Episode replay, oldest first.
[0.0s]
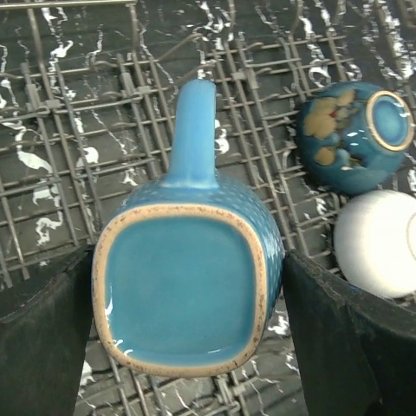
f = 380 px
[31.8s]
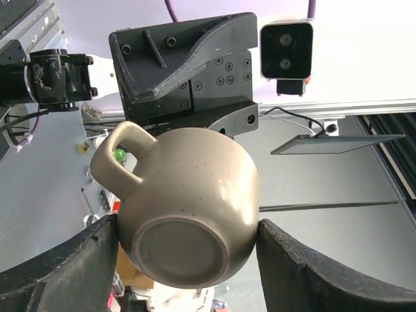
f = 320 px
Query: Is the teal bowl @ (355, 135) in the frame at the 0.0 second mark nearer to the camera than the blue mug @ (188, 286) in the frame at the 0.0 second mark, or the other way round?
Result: the blue mug
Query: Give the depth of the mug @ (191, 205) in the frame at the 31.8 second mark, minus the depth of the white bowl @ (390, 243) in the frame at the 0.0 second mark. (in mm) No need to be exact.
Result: -235 mm
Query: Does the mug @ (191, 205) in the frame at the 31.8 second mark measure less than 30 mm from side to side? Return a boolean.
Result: false
